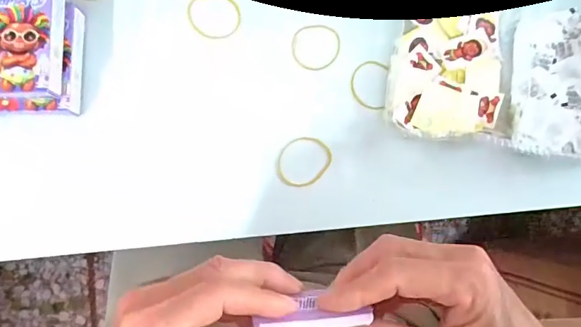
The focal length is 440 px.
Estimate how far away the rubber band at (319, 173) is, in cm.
37.5
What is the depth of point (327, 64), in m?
0.380
